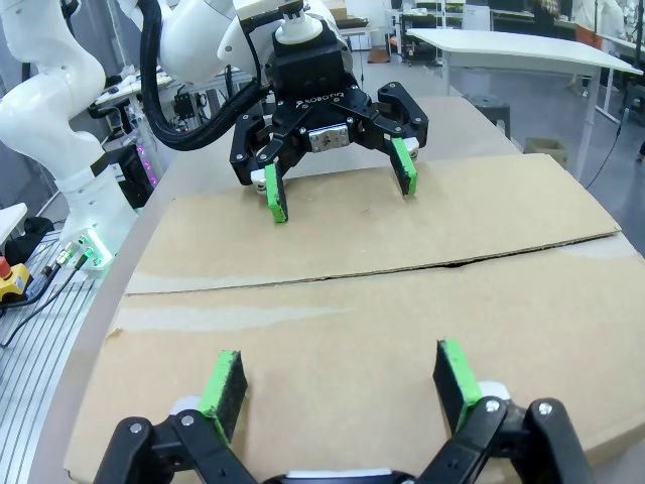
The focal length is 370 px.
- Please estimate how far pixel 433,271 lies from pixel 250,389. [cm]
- 11.6cm
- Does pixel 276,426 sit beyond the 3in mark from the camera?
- yep
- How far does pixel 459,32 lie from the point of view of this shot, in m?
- 1.415m
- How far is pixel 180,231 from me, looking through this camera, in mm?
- 260mm
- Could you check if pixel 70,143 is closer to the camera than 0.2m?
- nope
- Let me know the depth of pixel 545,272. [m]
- 0.183m
